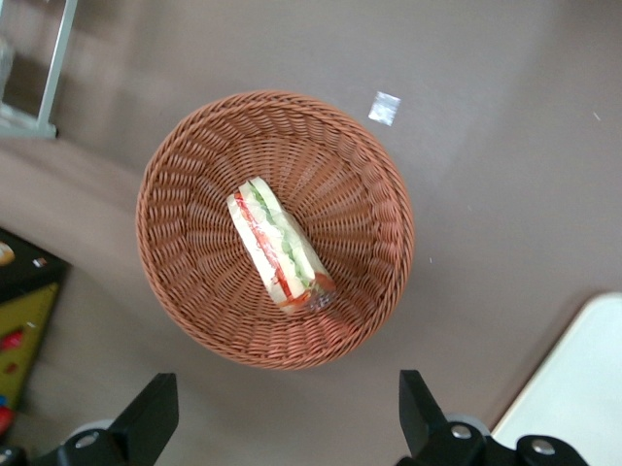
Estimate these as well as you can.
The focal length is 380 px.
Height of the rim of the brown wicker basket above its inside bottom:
4.4 centimeters
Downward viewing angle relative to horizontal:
77 degrees
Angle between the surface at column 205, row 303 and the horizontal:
61 degrees
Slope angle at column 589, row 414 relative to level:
2 degrees
